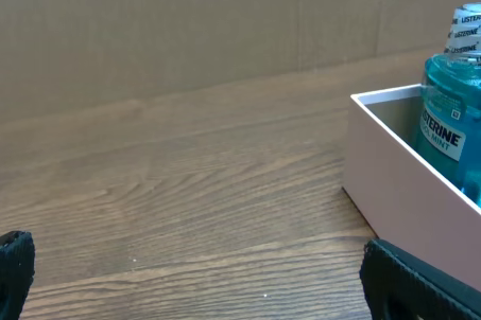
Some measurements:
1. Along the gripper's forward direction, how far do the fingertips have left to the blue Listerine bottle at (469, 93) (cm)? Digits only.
14.1
